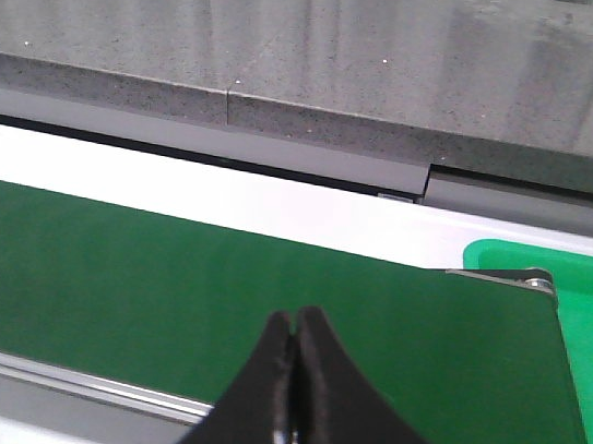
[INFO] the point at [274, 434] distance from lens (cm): 7
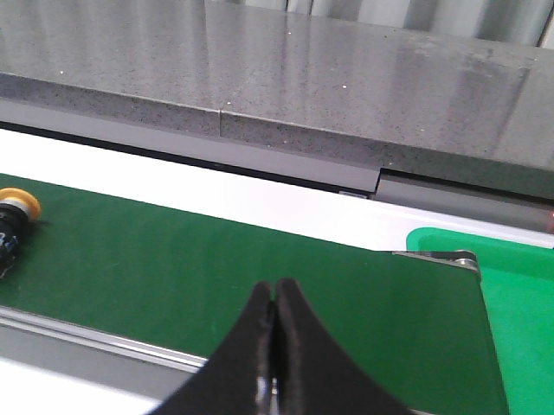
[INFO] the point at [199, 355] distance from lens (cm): 29
